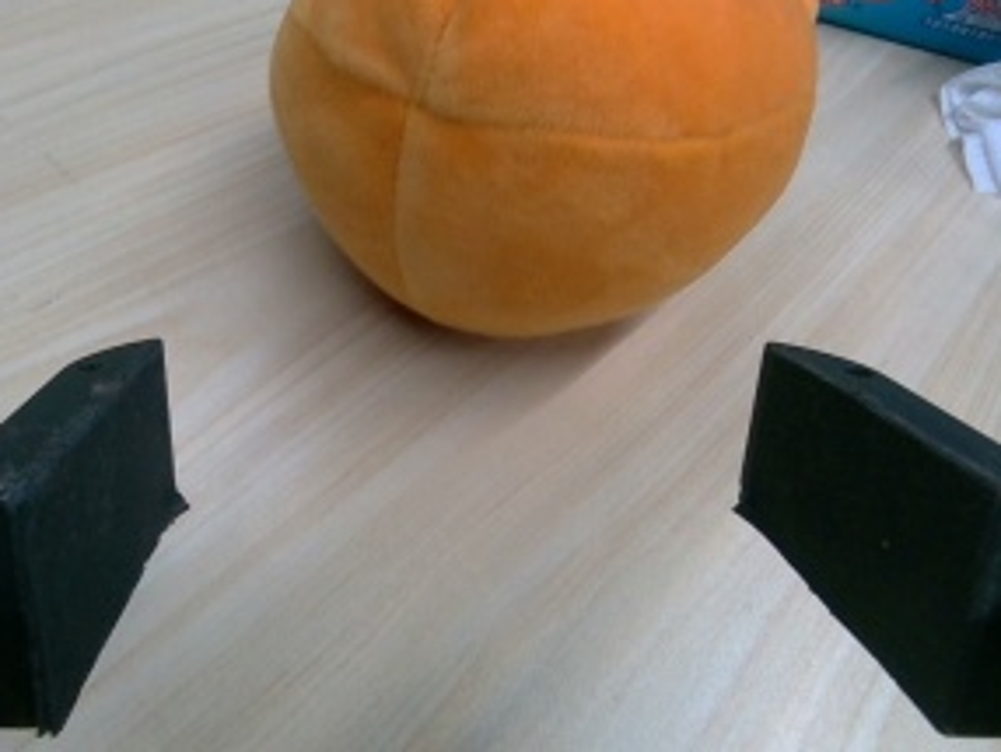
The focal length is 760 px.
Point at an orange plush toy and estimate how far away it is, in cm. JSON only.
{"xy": [551, 110], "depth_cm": 13.2}
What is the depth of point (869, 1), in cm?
34.9
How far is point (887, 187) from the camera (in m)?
0.28
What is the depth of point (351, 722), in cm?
14.0
